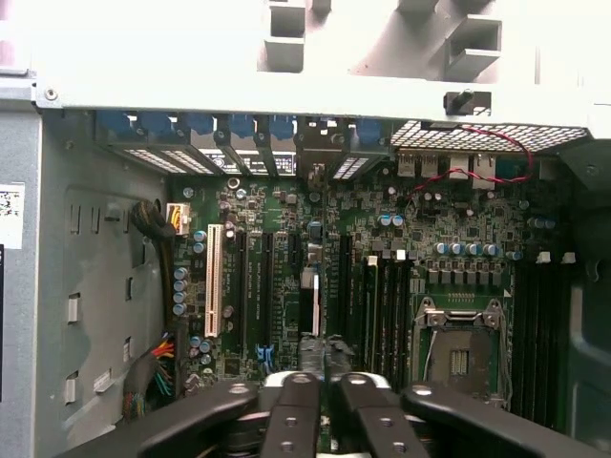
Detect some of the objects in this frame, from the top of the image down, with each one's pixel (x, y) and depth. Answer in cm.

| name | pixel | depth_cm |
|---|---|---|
| black cable bundle | [145, 215] | 23.5 |
| blue capacitor | [397, 220] | 29.2 |
| black RAM slot | [242, 239] | 29.4 |
| black RAM slot | [267, 240] | 29.5 |
| blue capacitor | [441, 248] | 29.4 |
| blue capacitor | [454, 248] | 29.5 |
| blue capacitor | [472, 249] | 29.5 |
| blue capacitor | [492, 250] | 29.5 |
| black RAM slot | [295, 254] | 29.4 |
| black RAM slot | [345, 259] | 29.4 |
| white PCI slot | [214, 266] | 28.6 |
| blue capacitor | [180, 273] | 29.1 |
| blue capacitor | [179, 297] | 28.9 |
| blue capacitor | [179, 309] | 28.9 |

